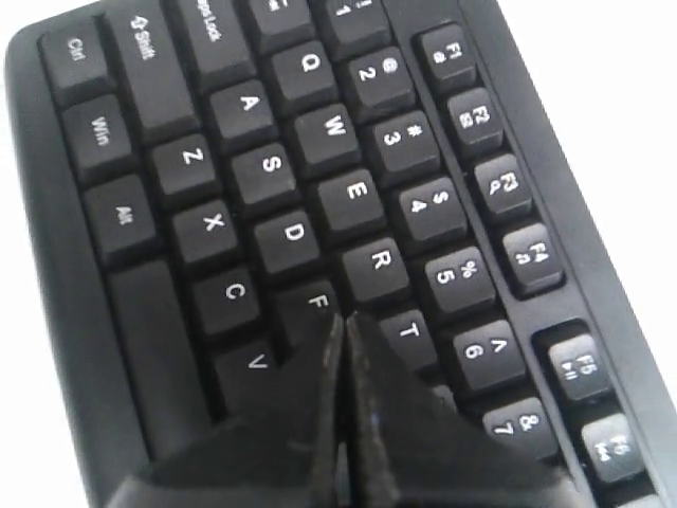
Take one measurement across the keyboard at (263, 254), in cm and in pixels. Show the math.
Physical size ≈ 14.9 cm
Edge pixels: (35, 254), (605, 254)
Size in pixels = 605 - 35 = 570 px
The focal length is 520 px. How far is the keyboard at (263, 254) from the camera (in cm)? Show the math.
Depth = focal length * physical size / size in pixels = 520 * 14.9 / 570 = 13.6 cm
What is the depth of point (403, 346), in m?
0.128
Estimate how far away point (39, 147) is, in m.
0.144
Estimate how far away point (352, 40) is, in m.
0.142
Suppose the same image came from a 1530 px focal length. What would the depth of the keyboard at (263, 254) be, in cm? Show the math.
Depth = focal length * physical size / size in pixels = 1530 * 14.9 / 570 = 40.0 cm
